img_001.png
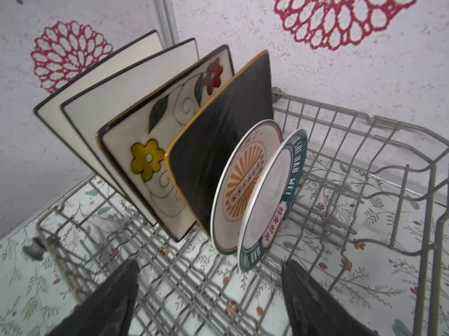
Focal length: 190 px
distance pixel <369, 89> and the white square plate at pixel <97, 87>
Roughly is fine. 0.42m
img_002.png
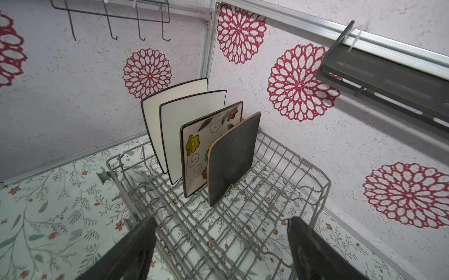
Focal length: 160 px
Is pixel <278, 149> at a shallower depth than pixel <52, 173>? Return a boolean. false
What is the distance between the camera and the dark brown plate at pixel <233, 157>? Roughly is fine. 0.41m
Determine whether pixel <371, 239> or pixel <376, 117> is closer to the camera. pixel <376, 117>
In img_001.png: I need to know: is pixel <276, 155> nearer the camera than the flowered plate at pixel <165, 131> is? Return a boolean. true
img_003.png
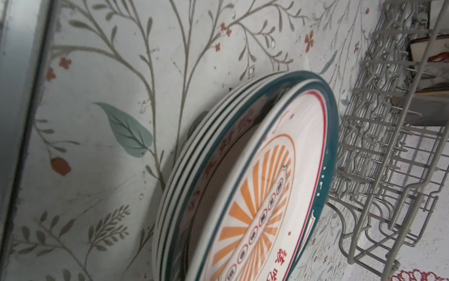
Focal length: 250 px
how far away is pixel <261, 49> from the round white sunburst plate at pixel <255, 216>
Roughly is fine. 0.11m
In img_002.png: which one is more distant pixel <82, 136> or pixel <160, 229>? pixel <82, 136>
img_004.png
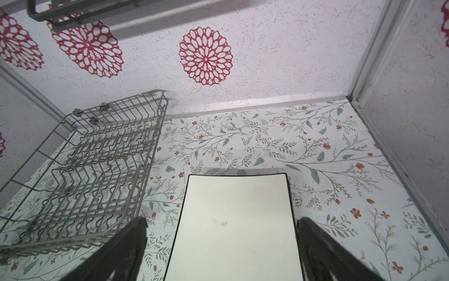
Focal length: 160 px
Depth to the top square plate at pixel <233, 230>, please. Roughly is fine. 0.31m
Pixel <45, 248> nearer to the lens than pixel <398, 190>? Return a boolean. false
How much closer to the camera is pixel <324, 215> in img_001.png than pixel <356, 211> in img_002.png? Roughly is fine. 0.17m
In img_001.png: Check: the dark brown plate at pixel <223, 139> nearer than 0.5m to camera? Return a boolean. true
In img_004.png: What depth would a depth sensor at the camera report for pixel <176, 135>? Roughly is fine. 0.55m
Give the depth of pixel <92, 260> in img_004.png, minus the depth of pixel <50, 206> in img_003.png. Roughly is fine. -0.04m
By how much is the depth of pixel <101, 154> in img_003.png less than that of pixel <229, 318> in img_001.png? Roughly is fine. 0.15m
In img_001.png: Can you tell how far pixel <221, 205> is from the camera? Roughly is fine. 0.21m
